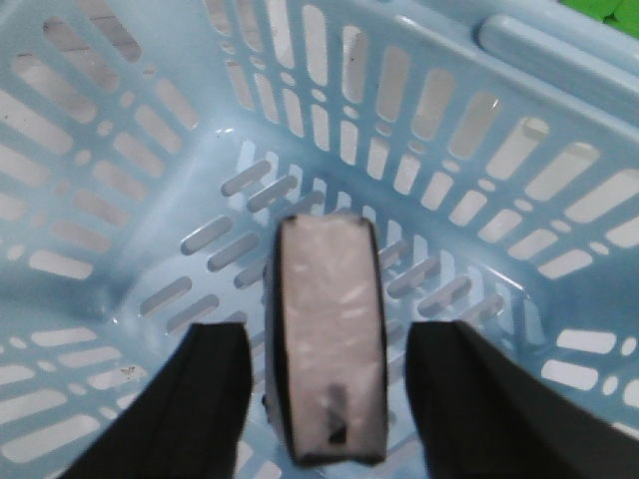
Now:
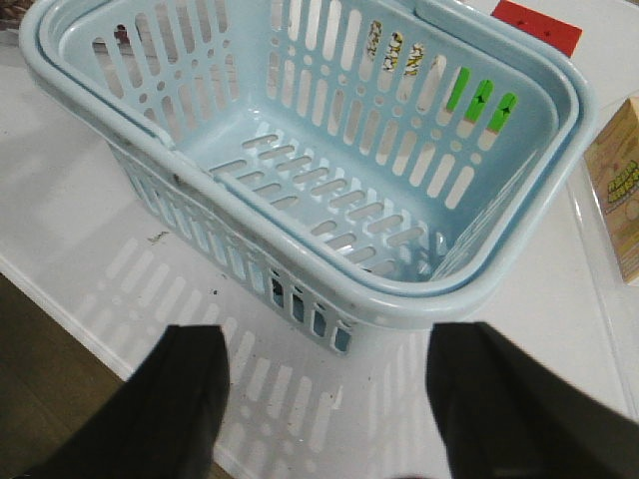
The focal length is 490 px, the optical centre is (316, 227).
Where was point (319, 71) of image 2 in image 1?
[310, 95]
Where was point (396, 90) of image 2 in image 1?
[448, 141]
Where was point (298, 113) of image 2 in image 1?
[292, 132]
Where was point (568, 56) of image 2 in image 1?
out of view
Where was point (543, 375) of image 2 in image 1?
on the gripper
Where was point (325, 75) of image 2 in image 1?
[321, 101]
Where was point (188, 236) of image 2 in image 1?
hidden
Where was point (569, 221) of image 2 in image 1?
out of view
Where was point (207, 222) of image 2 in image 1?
hidden
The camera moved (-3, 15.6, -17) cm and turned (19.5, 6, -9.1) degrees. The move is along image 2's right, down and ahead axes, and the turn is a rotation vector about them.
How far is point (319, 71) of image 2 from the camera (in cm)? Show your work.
Match in image 1: (310, 95)
Lens distortion: small
Without the rotation = (310, 95) rotated by (-19.5, -6, 9.1) degrees = (267, 261)
Parallax in y = 261 − 71 = 190 px
Pixels from centre = 261 − 227 = 34 px
Depth = (focal length × move down − pixels from centre × move ahead) / parallax = (490 × 15.6 − 34 × (-17)) / 190 = (7644 − (-578)) / 190 = 8222 / 190 = 43.3 cm
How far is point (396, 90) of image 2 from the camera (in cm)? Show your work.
Match in image 1: (448, 141)
Lens distortion: small
Without the rotation = (448, 141) rotated by (-19.5, -6, 9.1) degrees = (393, 327)
Parallax in y = 327 − 90 = 237 px
Pixels from centre = 327 − 227 = 100 px
Depth = (focal length × move down − pixels from centre × move ahead) / parallax = (490 × 15.6 − 100 × (-17)) / 237 = (7644 − (-1700)) / 237 = 9344 / 237 = 39.4 cm
